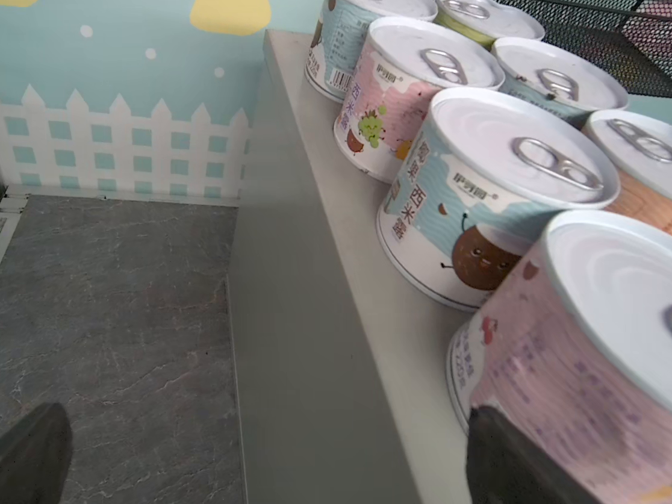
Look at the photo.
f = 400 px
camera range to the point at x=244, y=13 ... 0.492 meters.
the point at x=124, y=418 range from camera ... 0.432 meters.
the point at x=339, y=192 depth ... 0.220 meters.
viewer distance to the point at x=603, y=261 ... 0.142 meters.
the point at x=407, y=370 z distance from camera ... 0.167 meters.
